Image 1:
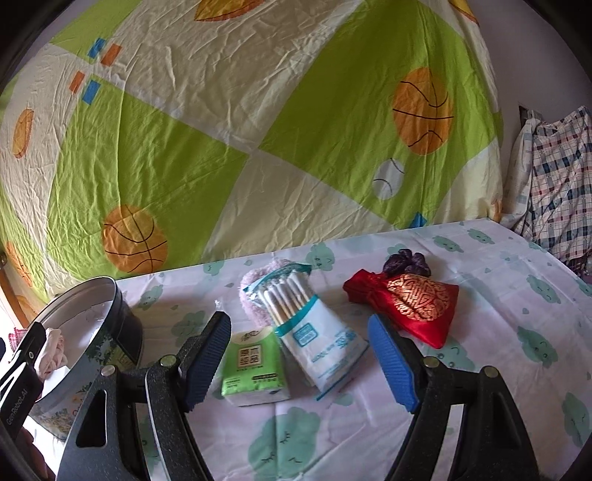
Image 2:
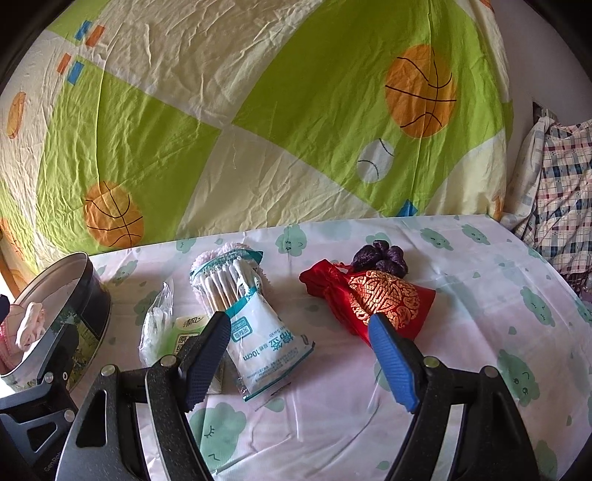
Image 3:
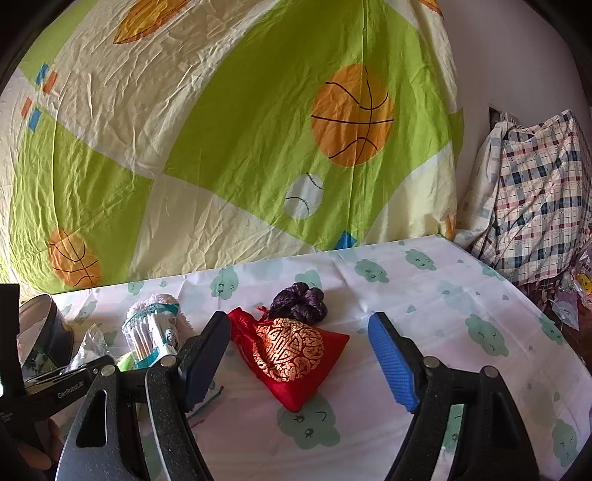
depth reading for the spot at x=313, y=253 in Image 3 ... 0.372 m.
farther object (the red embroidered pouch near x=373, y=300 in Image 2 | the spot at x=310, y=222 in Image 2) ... The spot at x=310, y=222 in Image 2.
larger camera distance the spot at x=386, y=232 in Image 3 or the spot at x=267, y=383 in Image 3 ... The spot at x=386, y=232 in Image 3.
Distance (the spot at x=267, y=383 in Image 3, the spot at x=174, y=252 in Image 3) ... 0.281 m.
